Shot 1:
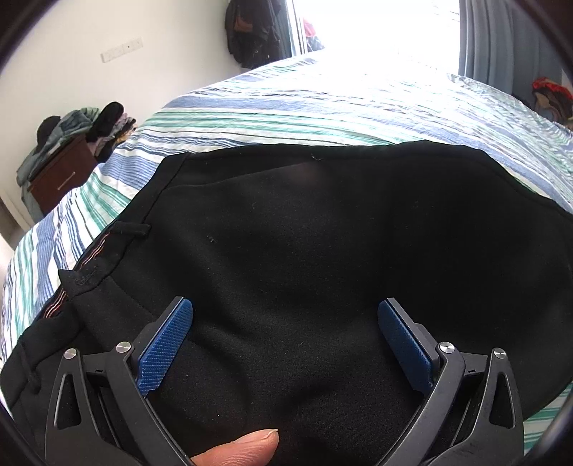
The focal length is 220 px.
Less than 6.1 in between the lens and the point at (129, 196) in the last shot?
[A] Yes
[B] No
B
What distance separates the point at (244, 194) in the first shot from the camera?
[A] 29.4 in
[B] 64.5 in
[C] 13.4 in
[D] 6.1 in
D
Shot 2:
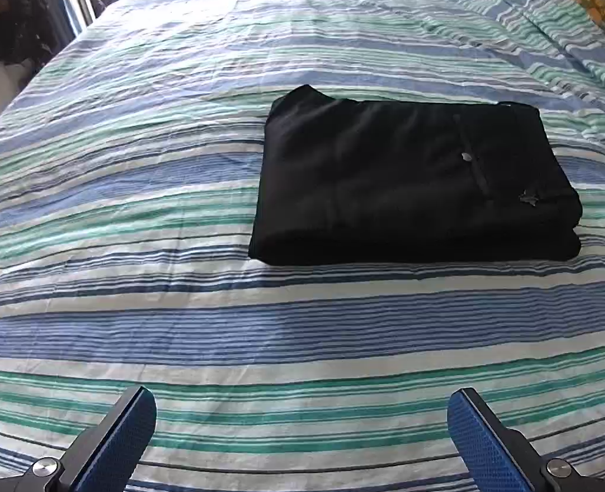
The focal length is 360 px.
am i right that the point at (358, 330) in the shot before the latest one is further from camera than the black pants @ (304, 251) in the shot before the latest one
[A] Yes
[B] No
B
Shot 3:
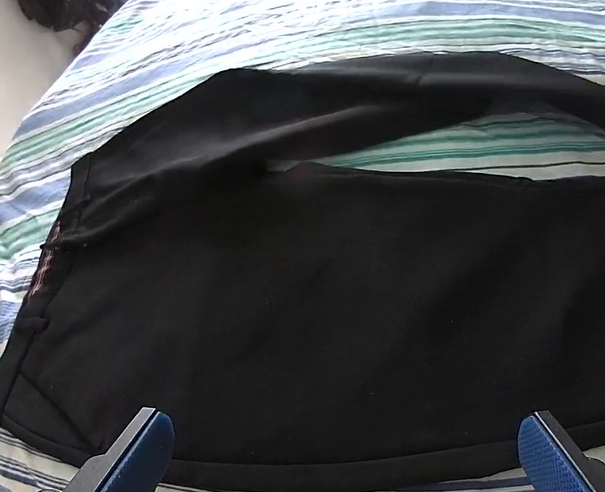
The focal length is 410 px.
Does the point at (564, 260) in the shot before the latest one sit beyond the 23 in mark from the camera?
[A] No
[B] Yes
A
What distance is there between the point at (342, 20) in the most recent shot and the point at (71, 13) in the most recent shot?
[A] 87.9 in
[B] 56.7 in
A
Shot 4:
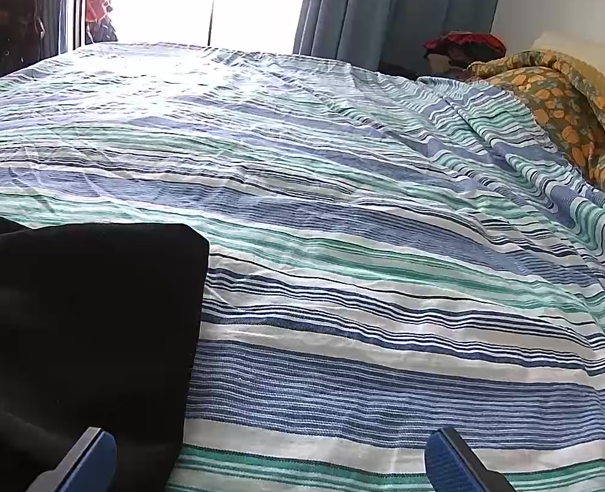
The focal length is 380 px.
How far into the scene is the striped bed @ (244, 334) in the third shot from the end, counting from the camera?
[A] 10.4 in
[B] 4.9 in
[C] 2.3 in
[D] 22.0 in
A
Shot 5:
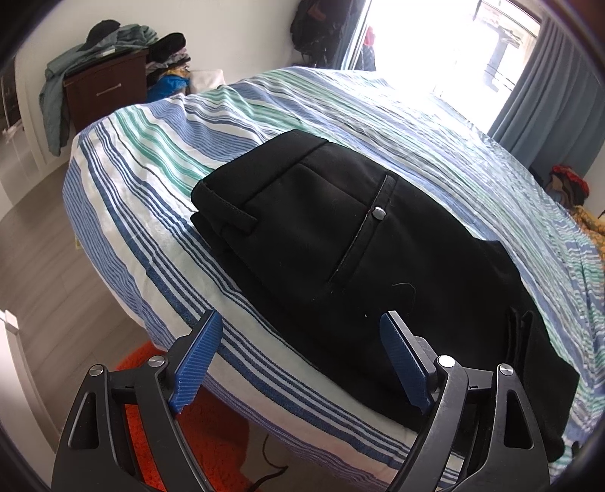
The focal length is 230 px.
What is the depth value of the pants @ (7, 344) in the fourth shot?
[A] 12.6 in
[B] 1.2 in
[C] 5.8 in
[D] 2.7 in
C
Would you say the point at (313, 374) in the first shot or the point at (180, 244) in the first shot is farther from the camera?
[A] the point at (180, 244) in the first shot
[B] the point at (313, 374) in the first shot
A
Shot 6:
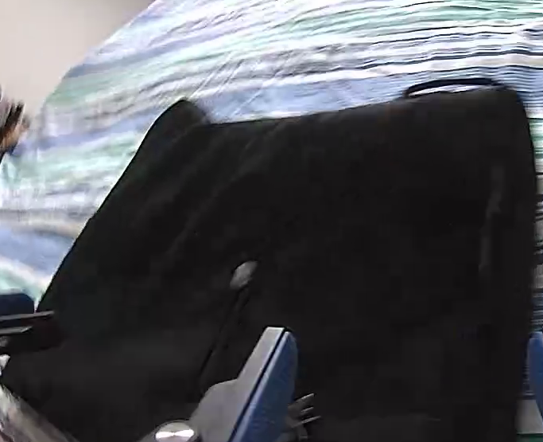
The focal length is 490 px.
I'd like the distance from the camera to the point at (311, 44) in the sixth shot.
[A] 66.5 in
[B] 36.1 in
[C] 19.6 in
C
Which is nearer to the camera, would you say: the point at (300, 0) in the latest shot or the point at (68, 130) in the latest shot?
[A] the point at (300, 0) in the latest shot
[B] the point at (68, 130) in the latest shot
A
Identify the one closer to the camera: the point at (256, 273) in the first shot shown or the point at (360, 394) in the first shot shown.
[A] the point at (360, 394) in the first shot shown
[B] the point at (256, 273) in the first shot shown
A
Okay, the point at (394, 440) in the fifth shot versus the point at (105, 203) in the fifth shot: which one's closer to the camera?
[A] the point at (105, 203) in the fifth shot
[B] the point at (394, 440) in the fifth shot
B
